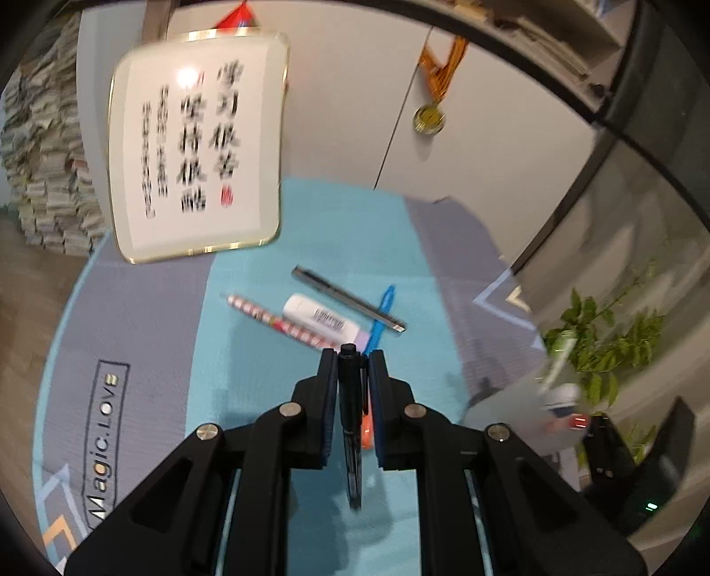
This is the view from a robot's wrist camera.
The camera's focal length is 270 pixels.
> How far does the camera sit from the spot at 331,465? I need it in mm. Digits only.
170
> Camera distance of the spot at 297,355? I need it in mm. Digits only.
221
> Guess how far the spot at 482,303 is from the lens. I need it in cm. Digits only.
31.4
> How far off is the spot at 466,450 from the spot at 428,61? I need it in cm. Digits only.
56.7
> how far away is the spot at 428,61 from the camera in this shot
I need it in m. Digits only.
0.360
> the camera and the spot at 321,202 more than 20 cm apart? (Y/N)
Y
